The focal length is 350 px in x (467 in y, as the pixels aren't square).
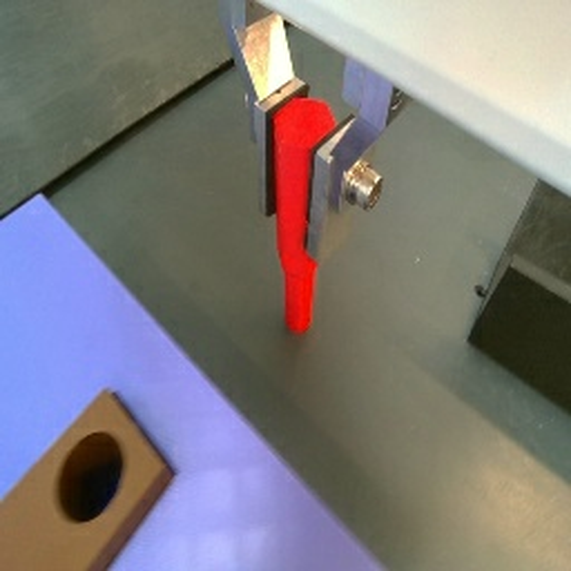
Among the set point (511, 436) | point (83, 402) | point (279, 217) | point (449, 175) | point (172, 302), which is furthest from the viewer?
point (449, 175)

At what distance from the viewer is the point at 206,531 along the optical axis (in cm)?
10.0

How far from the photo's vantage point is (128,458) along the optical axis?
3.97 inches

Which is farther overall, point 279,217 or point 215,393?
point 279,217

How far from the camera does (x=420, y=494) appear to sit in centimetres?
15.5

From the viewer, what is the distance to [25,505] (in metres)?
0.095

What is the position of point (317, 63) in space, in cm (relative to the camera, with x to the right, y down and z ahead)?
(3.9, -16.7, 34.6)

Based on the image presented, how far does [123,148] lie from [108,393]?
214 mm

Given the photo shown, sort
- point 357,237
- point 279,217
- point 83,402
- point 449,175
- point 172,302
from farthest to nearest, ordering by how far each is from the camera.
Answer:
point 449,175
point 357,237
point 172,302
point 279,217
point 83,402

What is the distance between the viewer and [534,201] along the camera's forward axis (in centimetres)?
20.6

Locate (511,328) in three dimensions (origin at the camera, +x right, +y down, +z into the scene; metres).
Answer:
(0.114, 0.015, 0.170)

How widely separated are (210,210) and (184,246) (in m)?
0.030

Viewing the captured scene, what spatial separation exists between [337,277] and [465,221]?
0.099 metres

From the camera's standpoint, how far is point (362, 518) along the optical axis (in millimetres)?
151

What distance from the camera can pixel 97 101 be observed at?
267mm

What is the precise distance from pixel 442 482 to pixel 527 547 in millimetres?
35

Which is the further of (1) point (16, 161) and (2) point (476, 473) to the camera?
(1) point (16, 161)

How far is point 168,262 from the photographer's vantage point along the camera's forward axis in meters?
0.221

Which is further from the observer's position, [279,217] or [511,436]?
[511,436]

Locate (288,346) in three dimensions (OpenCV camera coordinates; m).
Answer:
(0.006, 0.024, 0.192)

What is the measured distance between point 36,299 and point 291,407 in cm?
11.7

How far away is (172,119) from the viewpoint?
0.299 m

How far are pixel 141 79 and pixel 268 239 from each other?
161 mm
